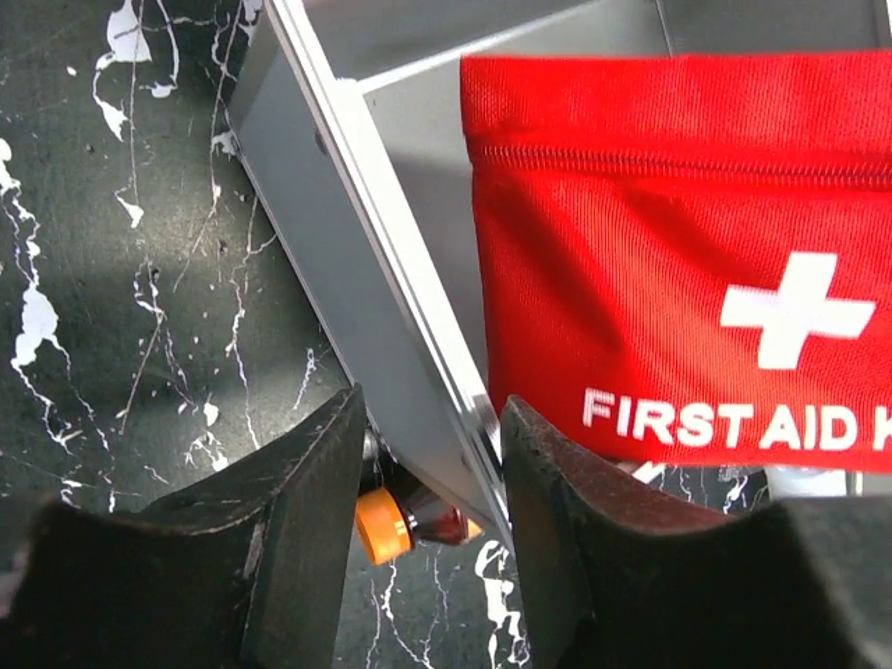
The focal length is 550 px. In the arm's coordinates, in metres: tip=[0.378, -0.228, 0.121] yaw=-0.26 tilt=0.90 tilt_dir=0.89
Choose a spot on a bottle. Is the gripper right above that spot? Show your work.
Bottle: at (400, 514)
Going straight down, the gripper lands at: (429, 407)
Gap right in the picture ~ 0.020 m, ignoring height (the point only appears left of the landing spot because of the viewpoint)
Gap up in the picture ~ -0.059 m
Picture right, in the arm's axes = (cos(yaw), sin(yaw)) = (cos(-0.26), sin(-0.26)) = (0.966, -0.257)
Picture up, in the arm's axes = (-sin(yaw), cos(yaw)) = (0.257, 0.966)
Move = gap right * picture right + gap up * picture up = 0.020 * (0.966, -0.257) + (-0.059) * (0.257, 0.966) = (0.004, -0.062) m
Goal = tip + move = (0.378, -0.228) + (0.004, -0.062) = (0.382, -0.290) m
Length of the move = sqrt(0.004**2 + (-0.062)**2) = 0.062 m
Lined up (within 0.02 m)? 0.062 >= 0.02, so no
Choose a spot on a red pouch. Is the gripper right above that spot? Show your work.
Red pouch: at (683, 215)
Going straight down, the gripper lands at: (429, 407)
Gap right in the picture ~ 0.061 m
Gap up in the picture ~ 0.052 m
Picture right, in the arm's axes = (cos(yaw), sin(yaw)) = (cos(-0.26), sin(-0.26)) = (0.966, -0.257)
Picture up, in the arm's axes = (-sin(yaw), cos(yaw)) = (0.257, 0.966)
Move = gap right * picture right + gap up * picture up = 0.061 * (0.966, -0.257) + 0.052 * (0.257, 0.966) = (0.072, 0.035) m
Goal = tip + move = (0.378, -0.228) + (0.072, 0.035) = (0.450, -0.193) m
Length of the move = sqrt(0.072**2 + 0.035**2) = 0.080 m
Lined up (within 0.02 m)? 0.080 >= 0.02, so no
